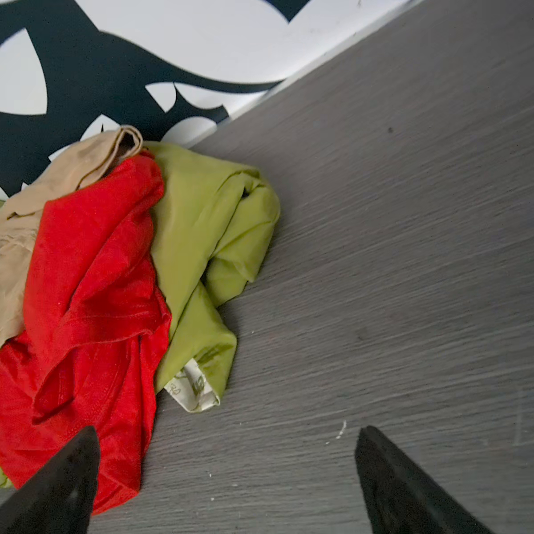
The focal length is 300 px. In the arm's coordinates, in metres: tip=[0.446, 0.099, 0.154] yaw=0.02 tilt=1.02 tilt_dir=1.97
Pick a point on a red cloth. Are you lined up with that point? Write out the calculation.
Red cloth: pixel (90, 324)
Where the gripper would land if lowered straight down: (332, 429)
Offset right in the image ~ -0.150 m
Offset up in the image ~ 0.069 m
Image right, in the arm's axes = (cos(yaw), sin(yaw)) = (cos(0.02), sin(0.02)) = (1.000, 0.020)
Image up, in the arm's axes = (-sin(yaw), cos(yaw)) = (-0.020, 1.000)
Move = offset right * image right + offset up * image up = -0.150 * (1.000, 0.020) + 0.069 * (-0.020, 1.000) = (-0.151, 0.066) m
Target = tip + move = (0.446, 0.099) + (-0.151, 0.066) = (0.295, 0.165) m
Distance to move = sqrt((-0.151)**2 + 0.066**2) = 0.165 m
Lined up (within 0.02 m)? 0.165 >= 0.02, so no
